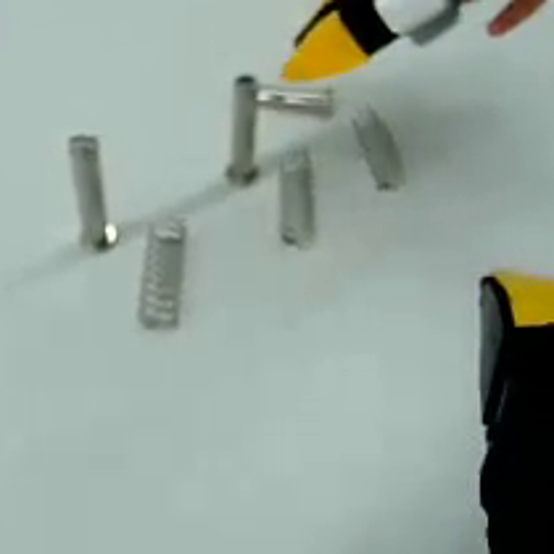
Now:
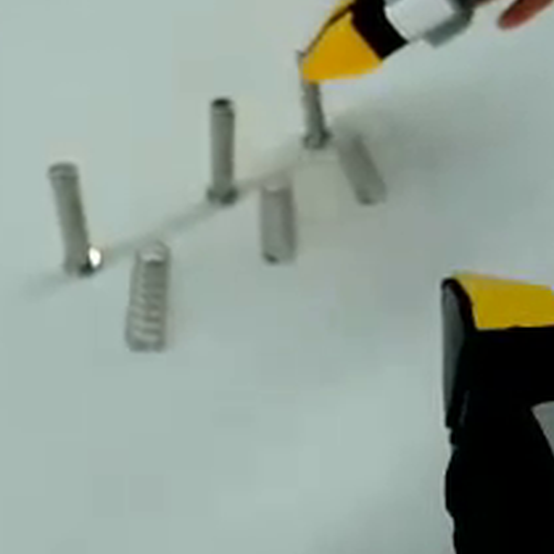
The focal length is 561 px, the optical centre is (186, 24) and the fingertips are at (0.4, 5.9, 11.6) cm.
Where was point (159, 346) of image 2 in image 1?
[173, 325]
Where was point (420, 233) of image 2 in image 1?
[441, 222]
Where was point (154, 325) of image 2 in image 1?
[168, 303]
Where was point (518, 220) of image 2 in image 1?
[536, 215]
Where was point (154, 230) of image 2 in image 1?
[171, 208]
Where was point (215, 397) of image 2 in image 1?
[230, 379]
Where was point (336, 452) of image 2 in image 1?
[355, 441]
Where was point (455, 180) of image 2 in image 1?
[472, 172]
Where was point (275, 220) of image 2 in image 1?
[294, 202]
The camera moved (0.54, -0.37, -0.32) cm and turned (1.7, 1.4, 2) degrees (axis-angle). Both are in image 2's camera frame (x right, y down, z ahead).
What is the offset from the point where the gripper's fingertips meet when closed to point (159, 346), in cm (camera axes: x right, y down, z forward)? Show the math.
In image 1: (173, 325)
Lens distortion: too large to triangulate
Estimated depth ≈ 19.9 cm
Right of the camera ≈ -1.1 cm
Down from the camera ≈ 13.0 cm
From the fingertips = (right, down, depth) − fingertips = (-1.1, 13.0, 19.9) − (0.4, 5.9, 11.6) = (-1.5, 7.1, 8.3) cm
Between the fingers? no
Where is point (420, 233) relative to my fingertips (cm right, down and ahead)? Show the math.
In image 1: (441, 222)
Lens distortion: too large to triangulate
Estimated depth ≈ 24.9 cm
Right of the camera ≈ 11.7 cm
Down from the camera ≈ 10.4 cm
From the fingertips = (right, down, depth) − fingertips = (11.7, 10.4, 24.9) − (0.4, 5.9, 11.6) = (11.3, 4.5, 13.3) cm
Between the fingers? no
